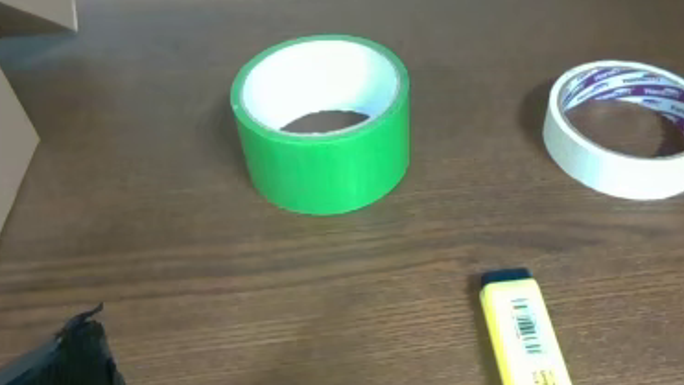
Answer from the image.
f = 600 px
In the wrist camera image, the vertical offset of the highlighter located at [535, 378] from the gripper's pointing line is 0.107 m down.
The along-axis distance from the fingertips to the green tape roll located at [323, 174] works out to 0.179 m.
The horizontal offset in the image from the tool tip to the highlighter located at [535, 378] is 0.047 m to the right.
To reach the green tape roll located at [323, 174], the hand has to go left.
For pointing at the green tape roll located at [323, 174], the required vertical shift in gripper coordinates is down.
